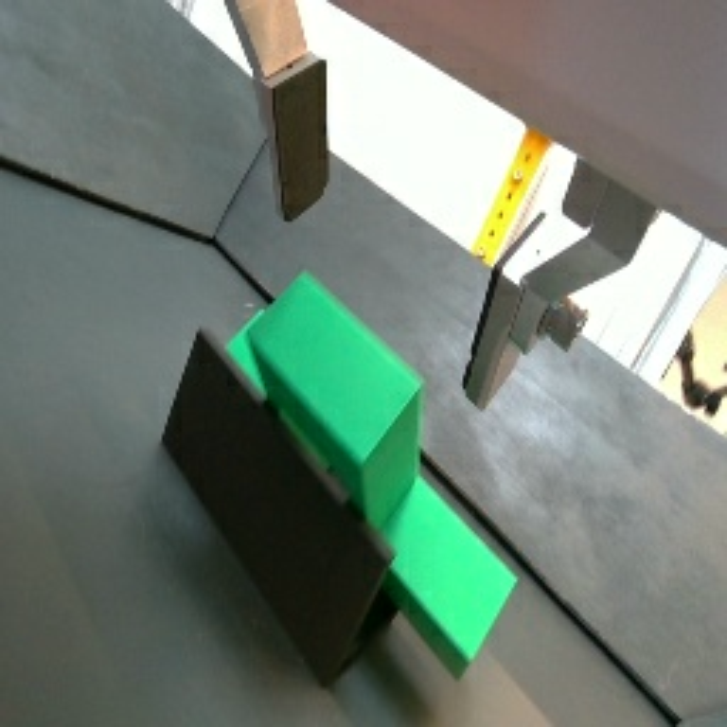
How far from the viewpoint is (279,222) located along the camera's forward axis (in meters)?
0.55

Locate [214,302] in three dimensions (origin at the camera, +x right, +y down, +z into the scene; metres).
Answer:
(-0.128, -0.044, 0.405)

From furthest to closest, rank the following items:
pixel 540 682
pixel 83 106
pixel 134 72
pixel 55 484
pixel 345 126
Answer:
pixel 345 126, pixel 134 72, pixel 83 106, pixel 540 682, pixel 55 484

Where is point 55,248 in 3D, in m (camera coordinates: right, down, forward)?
(-0.209, -0.062, 0.307)

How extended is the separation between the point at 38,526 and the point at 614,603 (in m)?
0.36

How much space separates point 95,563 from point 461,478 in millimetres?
296

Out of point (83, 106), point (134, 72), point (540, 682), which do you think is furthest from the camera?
point (134, 72)

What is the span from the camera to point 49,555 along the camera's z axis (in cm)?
14.5

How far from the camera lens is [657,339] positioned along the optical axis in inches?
18.88

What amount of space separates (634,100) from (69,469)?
0.20 metres

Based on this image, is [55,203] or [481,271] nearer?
[55,203]

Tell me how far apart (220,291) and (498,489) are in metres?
0.29

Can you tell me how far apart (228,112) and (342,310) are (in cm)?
49.5

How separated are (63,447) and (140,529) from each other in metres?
0.04

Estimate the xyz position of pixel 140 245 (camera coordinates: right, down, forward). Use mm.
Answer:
(-196, -83, 405)

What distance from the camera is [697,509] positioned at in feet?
1.19

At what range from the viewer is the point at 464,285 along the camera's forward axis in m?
0.48

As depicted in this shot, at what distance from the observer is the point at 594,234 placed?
89 millimetres

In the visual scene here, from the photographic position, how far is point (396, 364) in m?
0.15

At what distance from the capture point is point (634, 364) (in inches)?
19.12

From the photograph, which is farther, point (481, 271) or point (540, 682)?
point (481, 271)

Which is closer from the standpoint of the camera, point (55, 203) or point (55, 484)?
point (55, 484)

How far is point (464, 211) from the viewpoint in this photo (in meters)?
0.63
